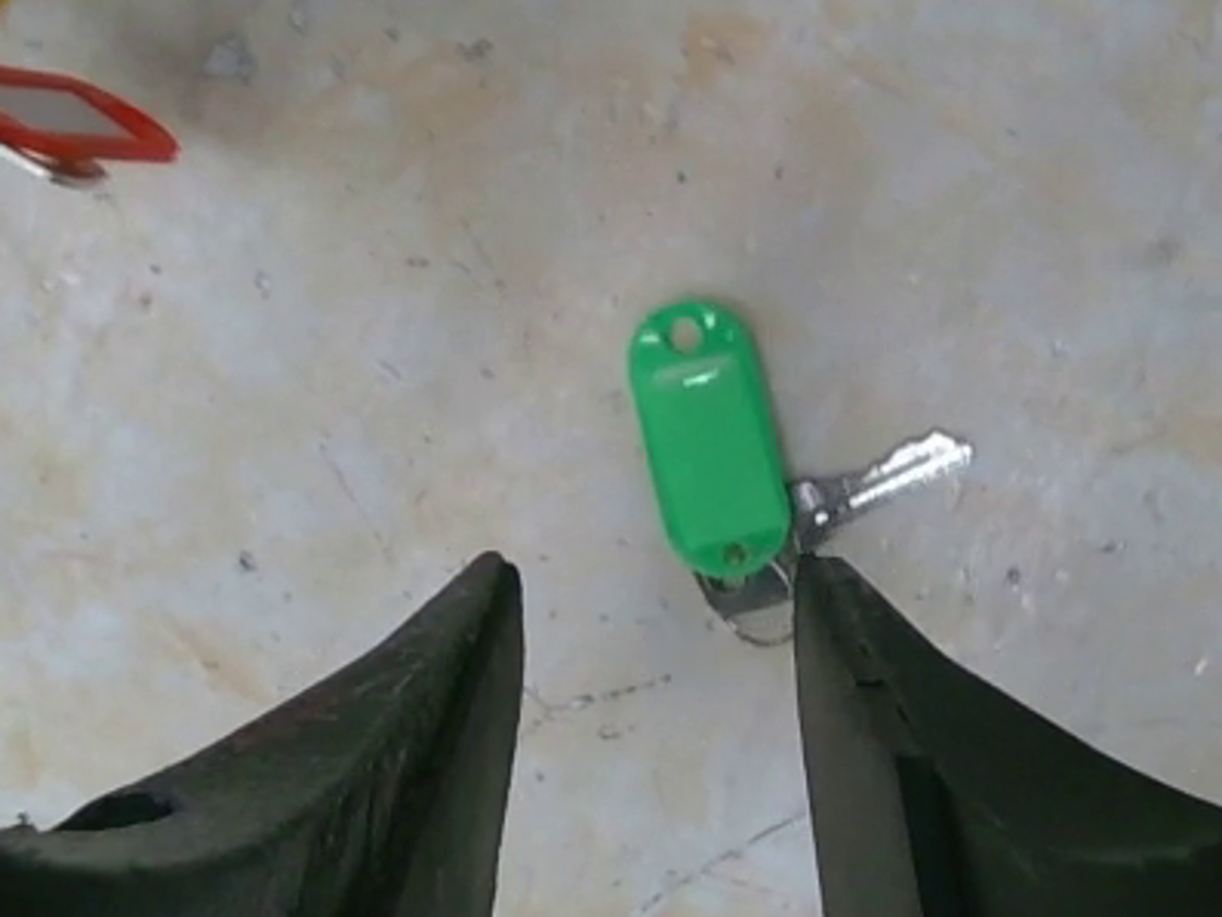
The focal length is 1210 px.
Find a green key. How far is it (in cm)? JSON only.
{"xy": [691, 358], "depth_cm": 20.6}
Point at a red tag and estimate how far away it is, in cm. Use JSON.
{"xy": [56, 118], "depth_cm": 17.5}
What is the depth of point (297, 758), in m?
0.08
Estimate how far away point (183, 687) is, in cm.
22.6
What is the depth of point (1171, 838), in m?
0.06
